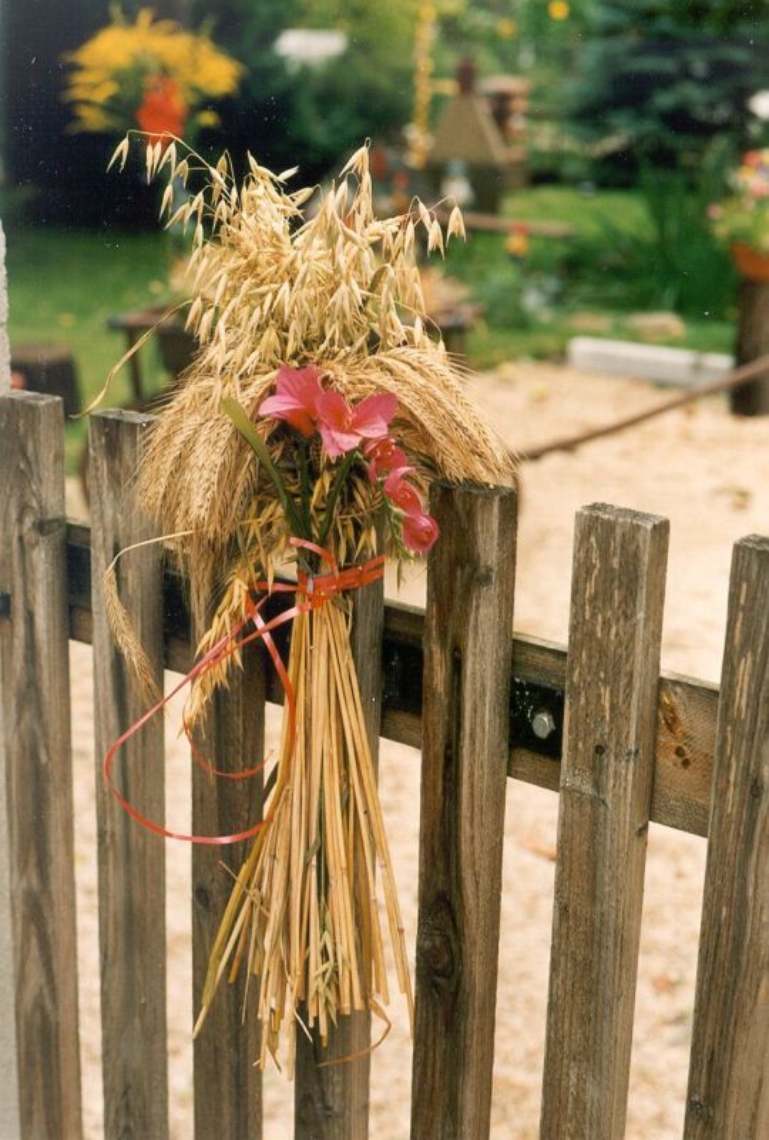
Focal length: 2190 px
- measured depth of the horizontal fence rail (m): 1.52
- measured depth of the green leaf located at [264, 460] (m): 1.42
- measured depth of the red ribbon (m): 1.51
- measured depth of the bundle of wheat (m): 1.46
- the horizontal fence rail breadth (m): 0.10
